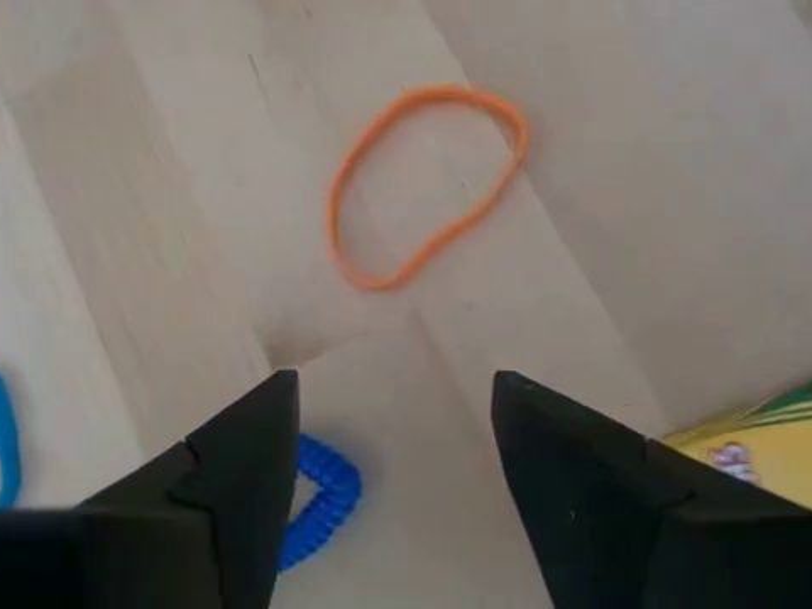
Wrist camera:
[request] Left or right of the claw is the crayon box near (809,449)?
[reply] right
